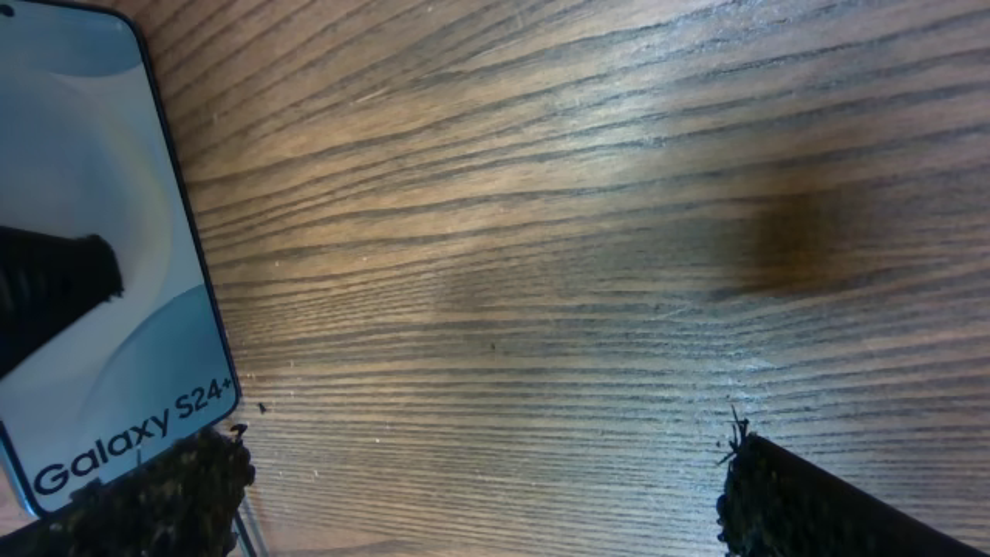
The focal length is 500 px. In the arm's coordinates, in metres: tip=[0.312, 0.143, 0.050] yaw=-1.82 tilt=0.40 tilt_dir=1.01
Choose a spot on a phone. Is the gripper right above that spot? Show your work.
Phone: at (118, 381)
Going straight down, the gripper lands at: (568, 336)
Error right in the picture ≈ -0.149 m
Error up in the picture ≈ -0.027 m
Picture right, in the arm's axes = (cos(yaw), sin(yaw)) = (cos(-1.82), sin(-1.82)) = (-0.247, -0.969)
Picture up, in the arm's axes = (-sin(yaw), cos(yaw)) = (0.969, -0.247)
Move = error right × picture right + error up × picture up = -0.149 × (-0.247, -0.969) + (-0.027) × (0.969, -0.247) = (0.011, 0.151) m
Target = tip + move = (0.312, 0.143) + (0.011, 0.151) = (0.323, 0.294) m
Distance to move = √(0.011² + 0.151²) = 0.151 m
Lined up (within 0.02 m)? 0.151 ≥ 0.02, so no
